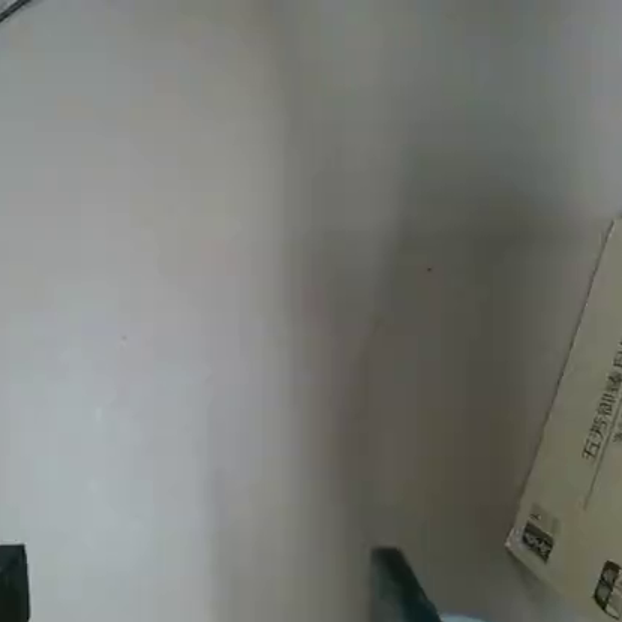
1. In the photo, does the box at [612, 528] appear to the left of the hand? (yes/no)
no
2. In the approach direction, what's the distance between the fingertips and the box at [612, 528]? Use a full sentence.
The approach depth from the fingertips to the box at [612, 528] is about 29.5cm.
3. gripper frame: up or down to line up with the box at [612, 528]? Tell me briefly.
The gripper should go down.
